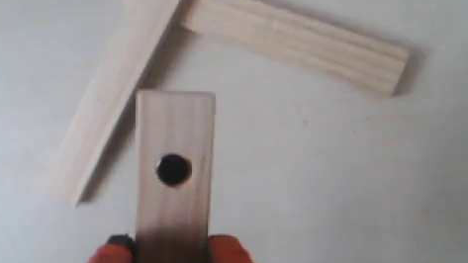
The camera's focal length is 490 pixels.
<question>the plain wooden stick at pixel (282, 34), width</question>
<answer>17 mm.</answer>
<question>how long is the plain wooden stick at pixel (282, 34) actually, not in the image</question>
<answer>79 mm.</answer>
